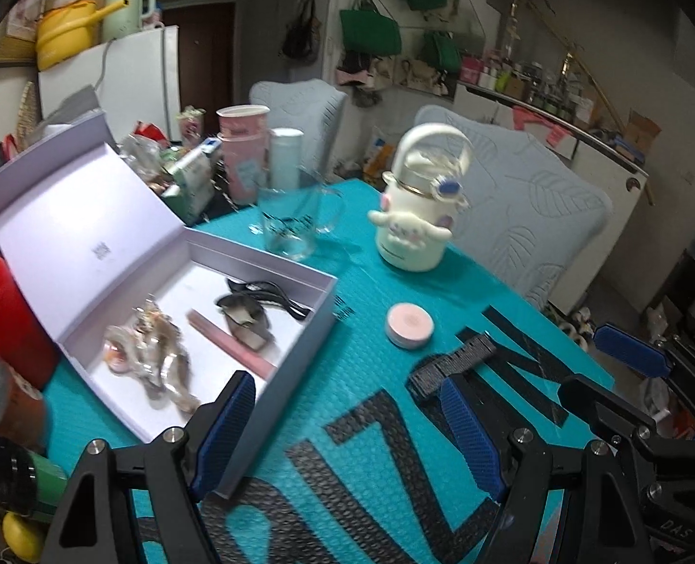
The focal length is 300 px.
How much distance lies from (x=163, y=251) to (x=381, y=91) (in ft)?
7.275

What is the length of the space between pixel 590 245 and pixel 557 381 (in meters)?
1.334

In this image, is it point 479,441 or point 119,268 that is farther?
point 119,268

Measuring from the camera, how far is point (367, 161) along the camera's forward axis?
2.141 meters

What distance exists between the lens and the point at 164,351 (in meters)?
0.226

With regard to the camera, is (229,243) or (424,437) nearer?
(424,437)

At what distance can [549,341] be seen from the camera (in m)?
0.322

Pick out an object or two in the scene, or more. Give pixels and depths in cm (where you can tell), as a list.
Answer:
- black cord [270,293]
- shiny silvery hair clip [165,360]: 22.1 cm
- dark clip [247,319]: 27.0 cm
- open lilac box [299,351]: 24.5 cm
- pink stick [232,343]: 26.8 cm

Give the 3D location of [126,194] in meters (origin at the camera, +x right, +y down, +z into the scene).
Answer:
(-0.292, -0.121, 0.296)

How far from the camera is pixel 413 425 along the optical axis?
0.239 metres

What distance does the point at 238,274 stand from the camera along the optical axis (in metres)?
0.346

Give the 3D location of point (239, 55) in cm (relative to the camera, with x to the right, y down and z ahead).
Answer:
(-130.7, -282.2, 263.3)

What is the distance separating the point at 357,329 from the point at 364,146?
2.188m

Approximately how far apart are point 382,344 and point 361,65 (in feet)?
6.631

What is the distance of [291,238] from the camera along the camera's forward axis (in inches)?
14.19

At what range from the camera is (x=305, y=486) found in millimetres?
191

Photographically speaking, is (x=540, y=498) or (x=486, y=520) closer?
(x=540, y=498)

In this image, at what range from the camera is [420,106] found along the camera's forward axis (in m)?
1.969
